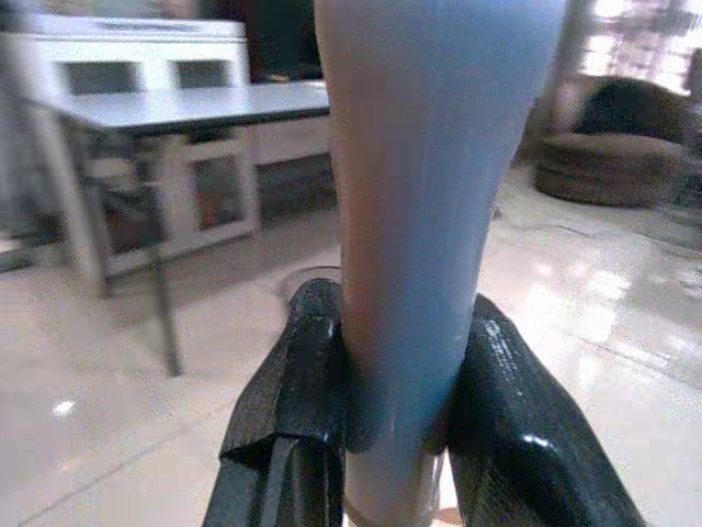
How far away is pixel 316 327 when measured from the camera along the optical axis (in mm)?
74

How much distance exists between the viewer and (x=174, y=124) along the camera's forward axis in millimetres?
954

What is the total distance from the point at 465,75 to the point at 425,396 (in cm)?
4.7

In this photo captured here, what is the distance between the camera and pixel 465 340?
0.07 meters

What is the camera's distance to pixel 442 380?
0.07 metres

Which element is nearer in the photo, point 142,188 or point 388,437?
point 388,437

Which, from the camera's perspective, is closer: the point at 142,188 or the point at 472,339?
the point at 472,339

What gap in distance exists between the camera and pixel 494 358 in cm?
7.0

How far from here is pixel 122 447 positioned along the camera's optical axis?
38.67 inches

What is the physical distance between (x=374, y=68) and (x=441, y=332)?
3.9cm

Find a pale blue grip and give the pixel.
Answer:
[422,219]

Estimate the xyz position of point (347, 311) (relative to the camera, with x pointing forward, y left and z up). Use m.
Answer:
(0.067, 0.001, -0.007)

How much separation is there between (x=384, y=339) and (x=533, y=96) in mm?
46

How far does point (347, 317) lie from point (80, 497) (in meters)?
1.09

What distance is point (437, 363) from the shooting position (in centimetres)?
6.5

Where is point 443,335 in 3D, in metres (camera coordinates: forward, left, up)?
(0.063, -0.012, -0.010)

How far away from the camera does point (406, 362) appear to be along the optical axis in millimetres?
64
